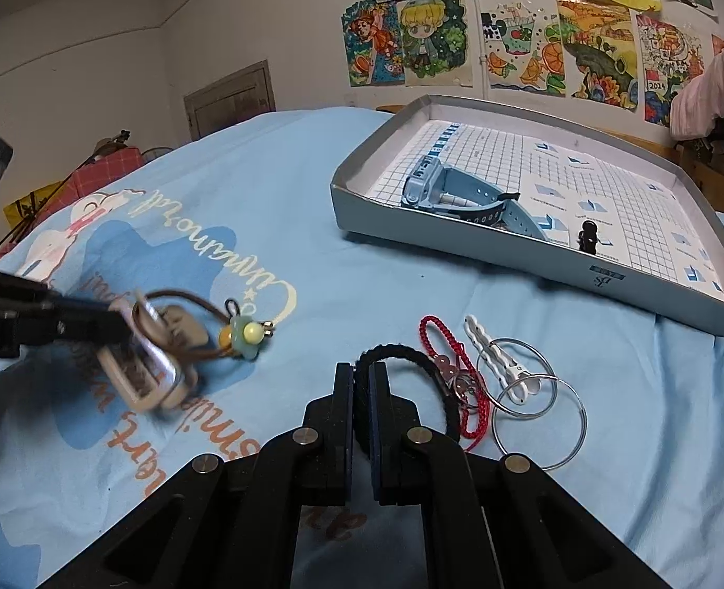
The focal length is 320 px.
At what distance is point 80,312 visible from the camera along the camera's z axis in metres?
0.11

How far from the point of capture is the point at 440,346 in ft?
0.54

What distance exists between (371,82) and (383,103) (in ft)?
0.33

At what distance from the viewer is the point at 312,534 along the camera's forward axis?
89 millimetres

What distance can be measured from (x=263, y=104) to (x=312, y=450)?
5.755ft

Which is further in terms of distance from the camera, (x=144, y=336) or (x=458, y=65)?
(x=458, y=65)

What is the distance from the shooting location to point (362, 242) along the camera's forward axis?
0.763ft

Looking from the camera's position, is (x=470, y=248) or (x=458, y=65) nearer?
(x=470, y=248)

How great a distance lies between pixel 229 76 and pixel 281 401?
1.94 m

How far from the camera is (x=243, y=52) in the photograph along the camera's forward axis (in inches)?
49.66

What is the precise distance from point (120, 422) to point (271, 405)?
8.7 centimetres

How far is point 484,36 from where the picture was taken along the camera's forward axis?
2.443 feet

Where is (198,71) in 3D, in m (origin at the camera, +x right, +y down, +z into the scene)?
(-1.041, -1.431, 1.499)

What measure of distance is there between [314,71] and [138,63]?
1.63 m

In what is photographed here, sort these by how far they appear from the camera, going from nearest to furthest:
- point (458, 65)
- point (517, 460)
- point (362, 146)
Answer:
point (517, 460) → point (362, 146) → point (458, 65)

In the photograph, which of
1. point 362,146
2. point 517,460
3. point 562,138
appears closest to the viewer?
point 517,460

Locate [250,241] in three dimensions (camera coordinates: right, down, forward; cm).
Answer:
(-8.6, -4.1, 23.6)

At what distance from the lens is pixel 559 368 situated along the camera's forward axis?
0.14m

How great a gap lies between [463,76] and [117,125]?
2.23 meters

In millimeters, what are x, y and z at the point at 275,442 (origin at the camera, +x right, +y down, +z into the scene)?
(-22, 39, 76)

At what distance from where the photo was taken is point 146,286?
0.644 feet

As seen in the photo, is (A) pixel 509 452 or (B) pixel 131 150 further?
(B) pixel 131 150

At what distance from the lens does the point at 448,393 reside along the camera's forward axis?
135mm
